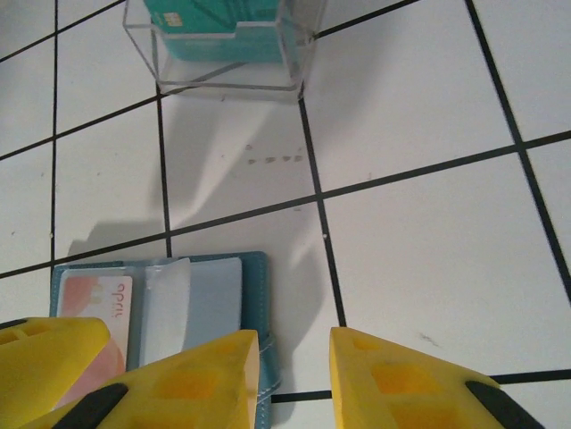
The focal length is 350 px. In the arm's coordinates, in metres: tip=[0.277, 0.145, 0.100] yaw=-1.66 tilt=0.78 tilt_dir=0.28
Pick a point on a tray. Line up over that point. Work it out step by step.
Tray: pixel (223, 54)
Going straight down, the gripper lands at: (353, 329)
Error right in the picture ≈ -0.068 m
Error up in the picture ≈ 0.167 m
Picture right, in the arm's axes = (cos(yaw), sin(yaw)) = (cos(-1.66), sin(-1.66)) = (-0.089, -0.996)
Picture up, in the arm's axes = (-sin(yaw), cos(yaw)) = (0.996, -0.089)
Move = error right × picture right + error up × picture up = -0.068 × (-0.089, -0.996) + 0.167 × (0.996, -0.089) = (0.172, 0.053) m
New position = tip + move = (0.277, 0.145) + (0.172, 0.053) = (0.449, 0.198) m
Distance to move = √(0.172² + 0.053²) = 0.180 m
Lined up before moving (within 0.02 m)? 0.180 ≥ 0.02, so no
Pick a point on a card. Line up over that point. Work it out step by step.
Card: pixel (93, 307)
Going straight down, the gripper lands at: (353, 329)
Error right in the picture ≈ -0.158 m
Error up in the picture ≈ 0.013 m
Picture right, in the arm's axes = (cos(yaw), sin(yaw)) = (cos(-1.66), sin(-1.66)) = (-0.089, -0.996)
Picture up, in the arm's axes = (-sin(yaw), cos(yaw)) = (0.996, -0.089)
Move = error right × picture right + error up × picture up = -0.158 × (-0.089, -0.996) + 0.013 × (0.996, -0.089) = (0.027, 0.156) m
New position = tip + move = (0.277, 0.145) + (0.027, 0.156) = (0.304, 0.301) m
Distance to move = √(0.027² + 0.156²) = 0.158 m
Lined up before moving (within 0.02 m)? 0.158 ≥ 0.02, so no
